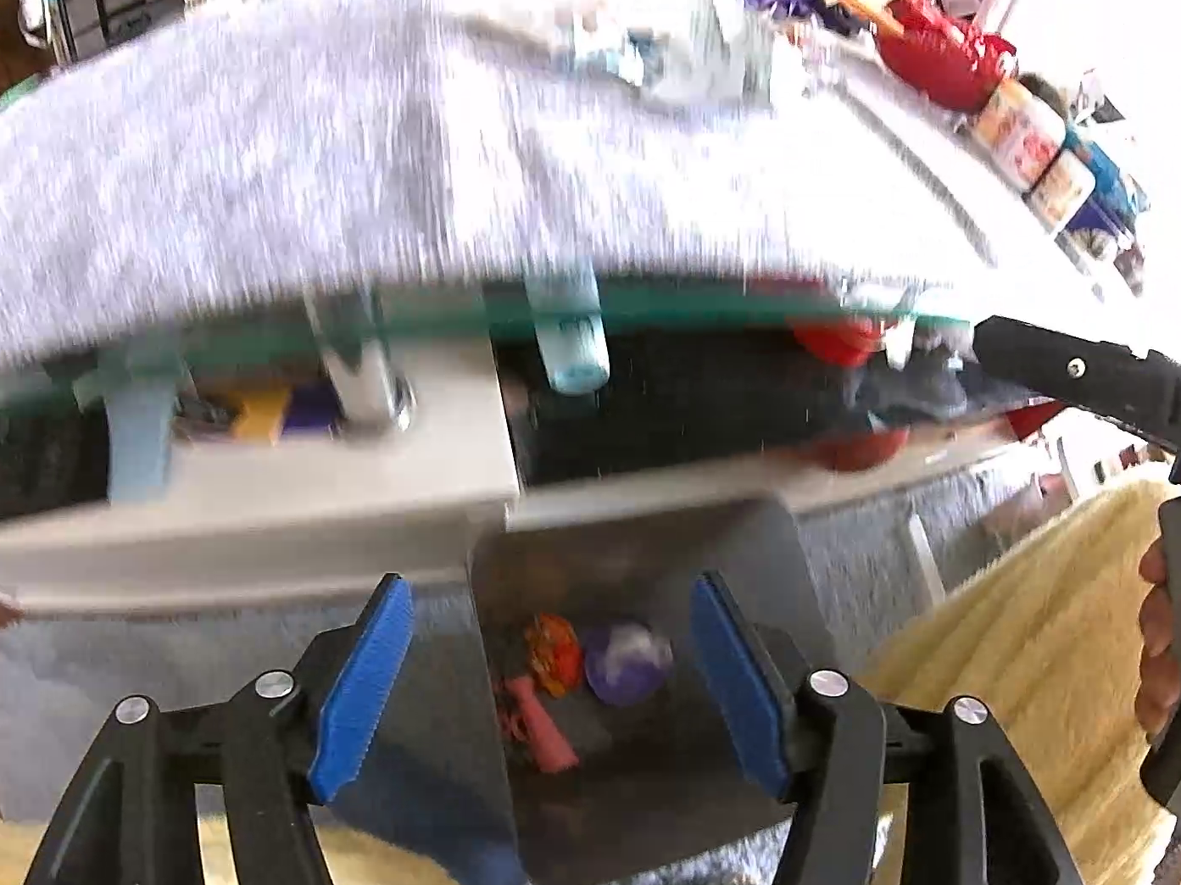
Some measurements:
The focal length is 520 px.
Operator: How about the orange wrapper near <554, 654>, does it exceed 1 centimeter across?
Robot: yes
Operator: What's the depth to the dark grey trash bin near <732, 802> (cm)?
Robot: Maybe 21.2 centimeters.
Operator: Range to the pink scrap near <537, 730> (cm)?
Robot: I'd estimate 22.2 centimeters.
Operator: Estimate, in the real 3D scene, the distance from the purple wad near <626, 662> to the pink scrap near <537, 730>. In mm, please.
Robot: Around 56 millimeters.
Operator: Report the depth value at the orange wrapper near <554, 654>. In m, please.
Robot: Its depth is about 0.240 meters.
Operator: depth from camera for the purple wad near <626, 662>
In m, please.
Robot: It's 0.243 meters away.
